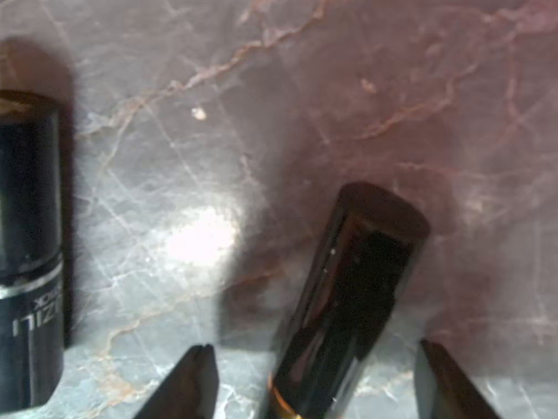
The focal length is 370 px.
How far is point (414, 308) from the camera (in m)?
0.095
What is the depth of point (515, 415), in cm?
10.1
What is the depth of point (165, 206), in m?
0.094
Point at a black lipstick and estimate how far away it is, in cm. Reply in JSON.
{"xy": [376, 233], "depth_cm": 7.0}
